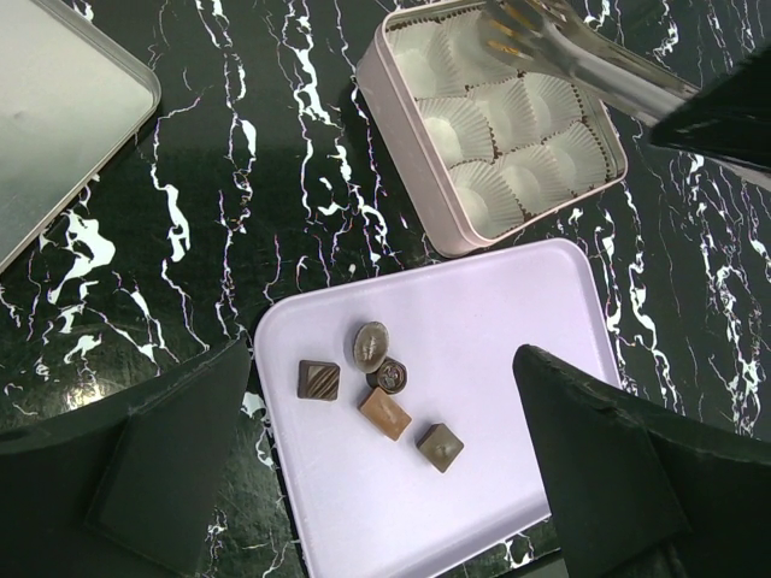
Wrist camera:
Query: With y pointing up, when moving the mouse from the striped dark square to the pale flat metal lid, is the vertical offset negative or positive?
Result: Positive.
Query: If the striped dark square and the pale flat metal lid swapped places, would the striped dark square end up farther right in the picture?
Result: No.
Query: If the robot pushed the striped dark square sideways toward the pale flat metal lid, would it push to the right or left, as seen by the camera?
Result: Left.
Query: If you rotated this photo by 180 degrees, would the striped dark square be the lower of the two, compared with the pale flat metal lid?
Result: No.
